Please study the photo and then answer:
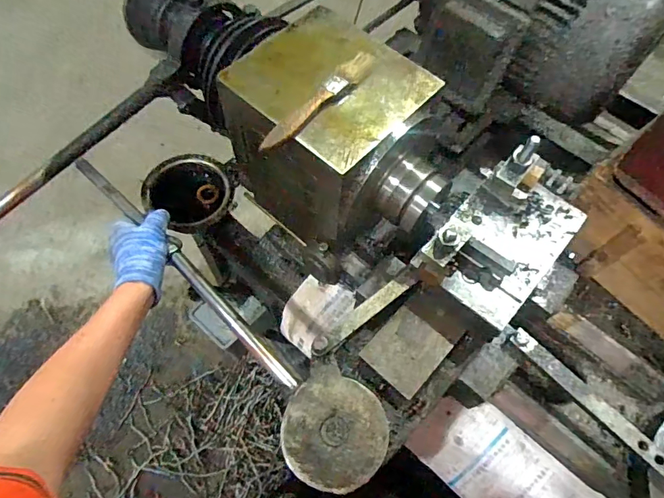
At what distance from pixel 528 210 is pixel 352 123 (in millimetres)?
225

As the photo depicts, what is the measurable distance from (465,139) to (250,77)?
38.2 centimetres

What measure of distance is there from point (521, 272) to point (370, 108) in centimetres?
22.8

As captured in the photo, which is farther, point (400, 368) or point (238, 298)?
point (238, 298)

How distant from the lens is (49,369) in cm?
38.6

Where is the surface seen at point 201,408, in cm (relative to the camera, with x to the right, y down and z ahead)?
(-37.2, 45.2, 124.5)

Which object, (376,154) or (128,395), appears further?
(128,395)

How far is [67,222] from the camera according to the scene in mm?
1504

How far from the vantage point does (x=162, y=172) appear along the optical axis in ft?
2.185

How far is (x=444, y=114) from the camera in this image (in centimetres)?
68.7

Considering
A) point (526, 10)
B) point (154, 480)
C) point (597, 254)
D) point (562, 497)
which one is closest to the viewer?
point (562, 497)

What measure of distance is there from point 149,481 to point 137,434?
0.424ft

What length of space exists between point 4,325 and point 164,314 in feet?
1.592

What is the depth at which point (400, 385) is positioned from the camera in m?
0.438

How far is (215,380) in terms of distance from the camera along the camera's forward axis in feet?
4.217

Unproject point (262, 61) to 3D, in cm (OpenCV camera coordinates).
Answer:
(-7.0, -19.0, 45.0)

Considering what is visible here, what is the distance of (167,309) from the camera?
1361mm

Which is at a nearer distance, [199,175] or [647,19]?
[647,19]

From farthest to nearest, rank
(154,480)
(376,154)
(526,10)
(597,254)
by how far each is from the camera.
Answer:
(154,480)
(597,254)
(526,10)
(376,154)

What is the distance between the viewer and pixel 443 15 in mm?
600

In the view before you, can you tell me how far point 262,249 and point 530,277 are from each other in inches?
15.64

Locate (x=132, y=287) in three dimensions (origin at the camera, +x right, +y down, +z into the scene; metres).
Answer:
(-0.213, 0.041, 0.469)

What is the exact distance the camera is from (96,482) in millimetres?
1145
